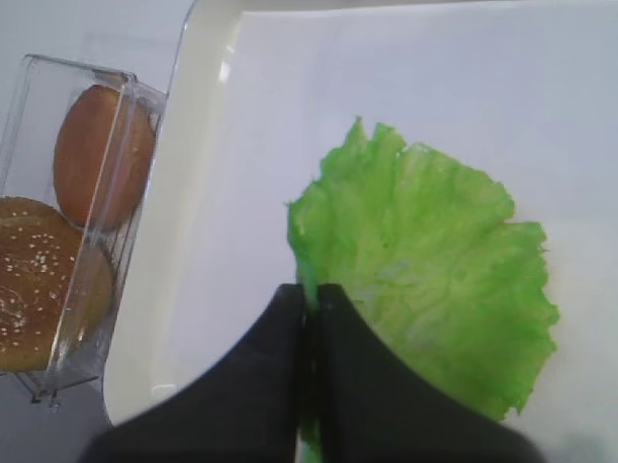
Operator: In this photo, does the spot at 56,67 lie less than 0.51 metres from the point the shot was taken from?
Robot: yep
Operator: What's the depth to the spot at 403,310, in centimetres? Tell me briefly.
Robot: Seen from the camera, the spot at 403,310 lies at a depth of 15 centimetres.
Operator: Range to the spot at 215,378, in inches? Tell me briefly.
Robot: The z-distance from the camera to the spot at 215,378 is 3 inches.
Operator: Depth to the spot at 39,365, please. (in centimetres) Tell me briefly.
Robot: Along the camera's viewing axis, the spot at 39,365 is 29 centimetres out.
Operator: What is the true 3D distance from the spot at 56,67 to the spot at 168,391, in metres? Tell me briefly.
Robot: The real-world distance between the spot at 56,67 and the spot at 168,391 is approximately 0.24 metres.
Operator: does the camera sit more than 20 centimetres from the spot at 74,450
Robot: yep
